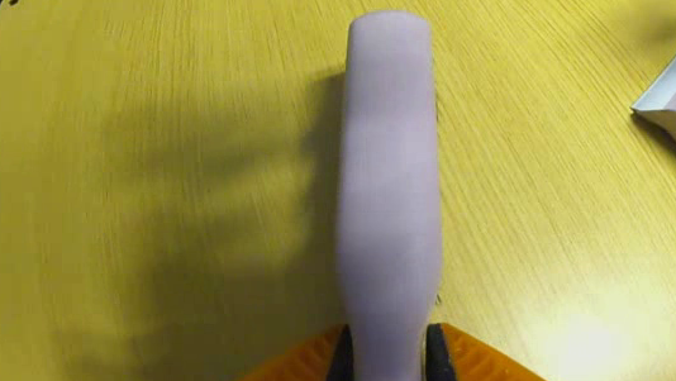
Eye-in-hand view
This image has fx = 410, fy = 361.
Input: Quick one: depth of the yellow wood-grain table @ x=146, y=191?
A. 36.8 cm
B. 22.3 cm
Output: B
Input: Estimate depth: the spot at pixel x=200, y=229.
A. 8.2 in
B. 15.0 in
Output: A
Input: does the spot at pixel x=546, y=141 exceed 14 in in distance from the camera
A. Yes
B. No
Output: B
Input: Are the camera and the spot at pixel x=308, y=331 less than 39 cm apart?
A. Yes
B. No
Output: A
